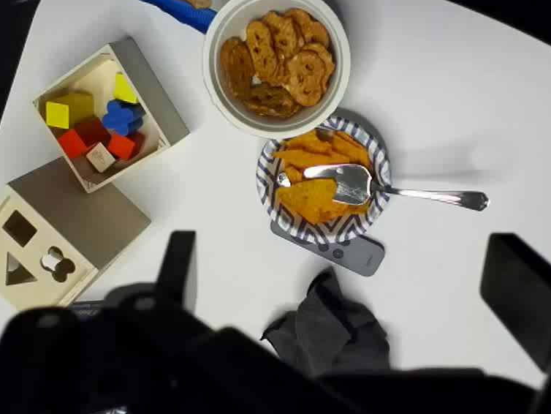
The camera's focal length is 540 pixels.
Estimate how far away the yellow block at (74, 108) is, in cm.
67.0
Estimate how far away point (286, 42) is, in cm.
55.9
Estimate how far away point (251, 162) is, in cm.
64.7
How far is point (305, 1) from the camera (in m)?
0.528
